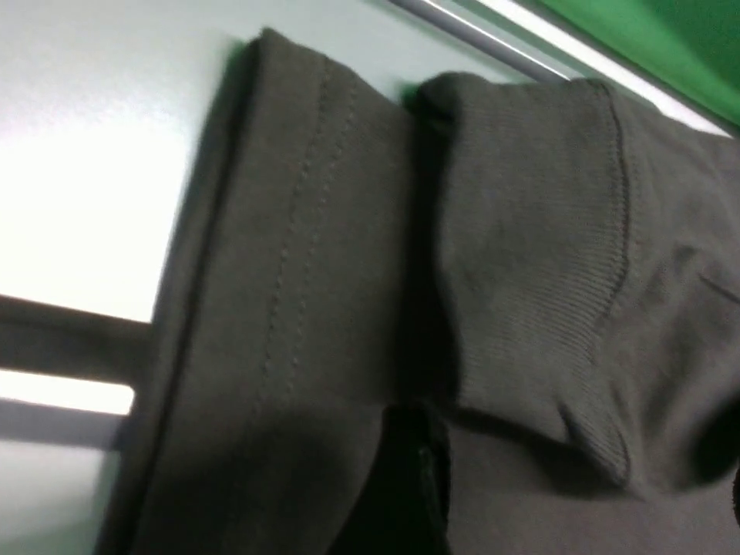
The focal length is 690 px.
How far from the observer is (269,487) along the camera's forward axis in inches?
5.12

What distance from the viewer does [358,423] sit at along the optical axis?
14.4 cm

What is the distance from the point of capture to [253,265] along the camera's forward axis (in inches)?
5.29

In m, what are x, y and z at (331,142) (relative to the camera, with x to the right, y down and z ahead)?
(-0.008, -0.029, 0.147)

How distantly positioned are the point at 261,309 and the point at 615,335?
0.324 feet

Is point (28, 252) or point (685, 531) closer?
point (28, 252)

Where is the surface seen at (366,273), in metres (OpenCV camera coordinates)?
(-0.001, -0.001, 0.150)

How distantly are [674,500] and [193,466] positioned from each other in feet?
0.48

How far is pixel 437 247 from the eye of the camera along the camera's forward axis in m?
0.15

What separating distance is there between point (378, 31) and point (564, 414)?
0.10 meters

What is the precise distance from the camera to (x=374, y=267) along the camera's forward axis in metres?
0.15

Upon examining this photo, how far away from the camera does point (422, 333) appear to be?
15.5 centimetres

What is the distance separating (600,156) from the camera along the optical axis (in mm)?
181

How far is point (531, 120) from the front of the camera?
169 mm

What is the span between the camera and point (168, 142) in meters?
0.13

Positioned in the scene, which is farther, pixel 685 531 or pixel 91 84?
pixel 685 531

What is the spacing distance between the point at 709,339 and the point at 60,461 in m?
0.18

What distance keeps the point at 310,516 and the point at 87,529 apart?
4.1cm

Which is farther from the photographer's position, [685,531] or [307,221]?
[685,531]

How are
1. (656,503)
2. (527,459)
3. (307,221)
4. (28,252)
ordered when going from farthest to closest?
(656,503) > (527,459) > (307,221) > (28,252)

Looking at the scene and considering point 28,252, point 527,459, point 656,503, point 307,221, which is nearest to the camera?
point 28,252

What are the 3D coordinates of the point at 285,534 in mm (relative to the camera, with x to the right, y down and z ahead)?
(-16, 49, 131)

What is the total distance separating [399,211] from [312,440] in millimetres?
54
